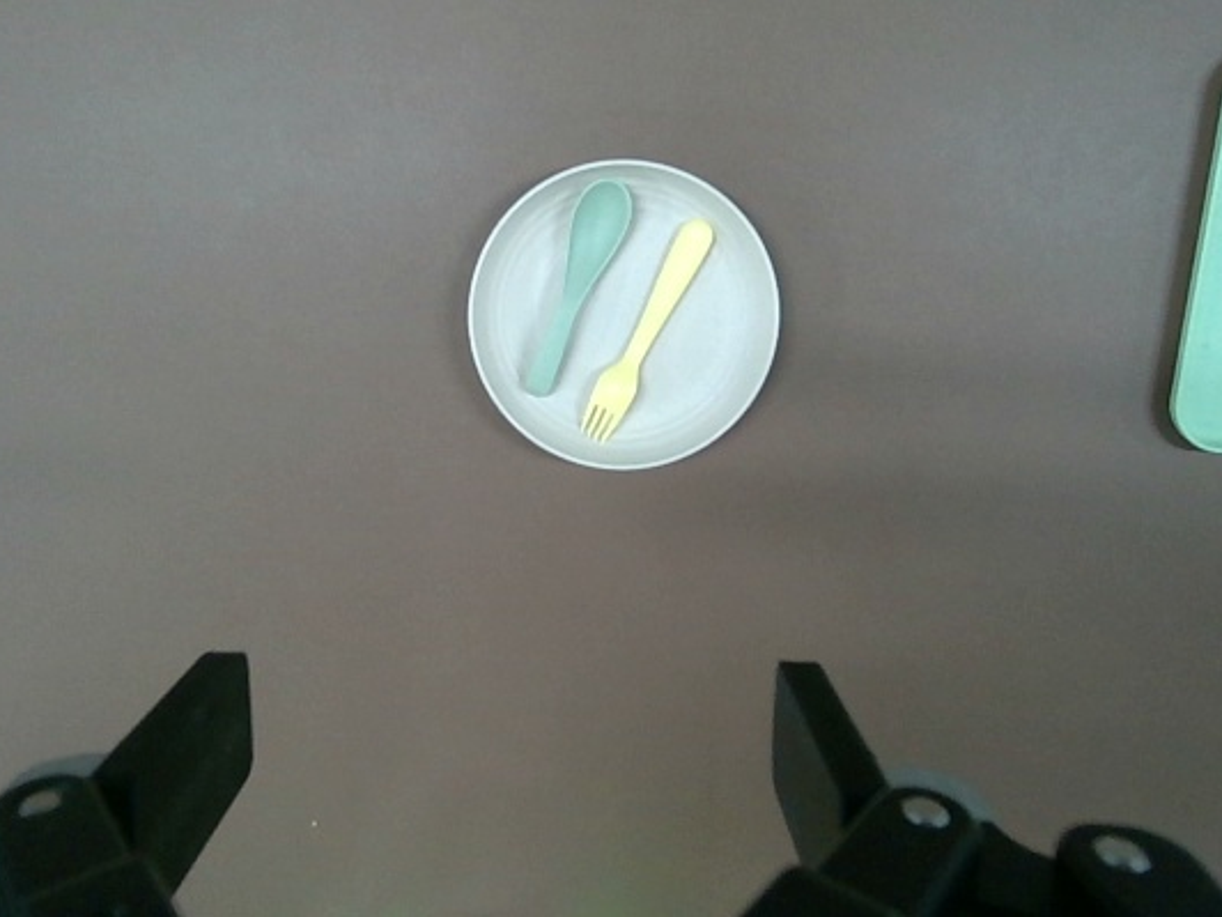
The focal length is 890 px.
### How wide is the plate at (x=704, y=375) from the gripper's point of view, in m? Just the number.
0.202

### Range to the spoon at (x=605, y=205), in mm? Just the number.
571

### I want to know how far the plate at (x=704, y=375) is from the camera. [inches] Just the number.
23.5

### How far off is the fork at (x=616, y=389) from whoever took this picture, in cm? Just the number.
59.1

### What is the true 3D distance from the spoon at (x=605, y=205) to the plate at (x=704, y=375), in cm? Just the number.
13.1

